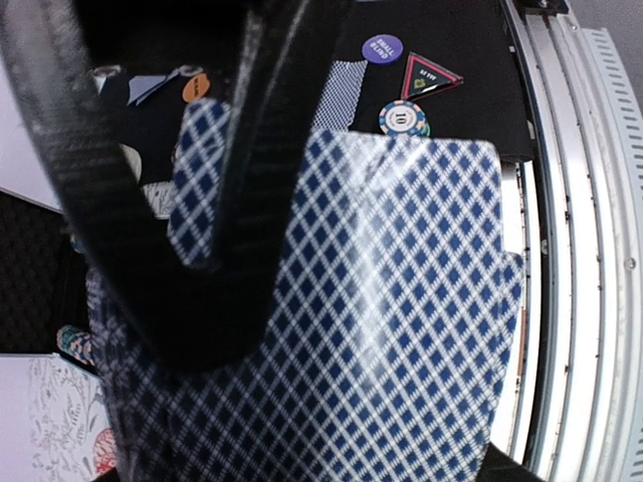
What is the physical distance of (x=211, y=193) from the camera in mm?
50

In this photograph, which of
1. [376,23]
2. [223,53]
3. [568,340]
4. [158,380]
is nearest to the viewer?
[158,380]

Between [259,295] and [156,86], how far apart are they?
20.97 inches

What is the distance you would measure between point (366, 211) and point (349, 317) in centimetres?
1.8

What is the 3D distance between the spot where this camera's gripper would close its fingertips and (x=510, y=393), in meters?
0.239

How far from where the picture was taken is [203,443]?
4.7 centimetres

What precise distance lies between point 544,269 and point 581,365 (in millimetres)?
91

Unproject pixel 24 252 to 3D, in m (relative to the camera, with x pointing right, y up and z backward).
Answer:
(-0.380, -0.021, -0.330)

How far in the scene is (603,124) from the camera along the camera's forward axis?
0.803 feet

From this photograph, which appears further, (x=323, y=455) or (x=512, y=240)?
(x=512, y=240)

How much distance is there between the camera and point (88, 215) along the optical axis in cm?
3.5

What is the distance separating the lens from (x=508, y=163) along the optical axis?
0.946 ft

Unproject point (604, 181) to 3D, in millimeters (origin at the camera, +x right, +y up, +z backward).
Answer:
(262, 51, -236)

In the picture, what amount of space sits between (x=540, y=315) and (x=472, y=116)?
192 millimetres

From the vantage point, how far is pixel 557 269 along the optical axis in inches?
9.48

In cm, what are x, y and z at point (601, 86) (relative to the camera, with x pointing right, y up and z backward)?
(29.8, 15.8, -25.1)

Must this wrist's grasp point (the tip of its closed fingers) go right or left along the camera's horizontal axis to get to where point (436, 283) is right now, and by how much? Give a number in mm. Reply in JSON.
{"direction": "right", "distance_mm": 20}

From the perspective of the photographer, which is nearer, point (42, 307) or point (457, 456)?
point (457, 456)

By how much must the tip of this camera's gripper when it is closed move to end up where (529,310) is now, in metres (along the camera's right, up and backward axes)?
(0.184, -0.013, -0.162)

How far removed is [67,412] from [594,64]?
83.6 centimetres

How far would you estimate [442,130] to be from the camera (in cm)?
29.6

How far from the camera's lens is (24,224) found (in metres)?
0.327

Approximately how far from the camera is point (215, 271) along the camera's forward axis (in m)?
0.046

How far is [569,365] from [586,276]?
0.247 ft

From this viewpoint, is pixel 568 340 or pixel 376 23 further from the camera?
pixel 376 23

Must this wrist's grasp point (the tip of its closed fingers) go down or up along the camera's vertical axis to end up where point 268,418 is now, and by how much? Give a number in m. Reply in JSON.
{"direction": "up", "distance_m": 0.021}

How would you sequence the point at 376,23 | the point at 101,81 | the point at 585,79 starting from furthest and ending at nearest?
the point at 101,81 → the point at 376,23 → the point at 585,79
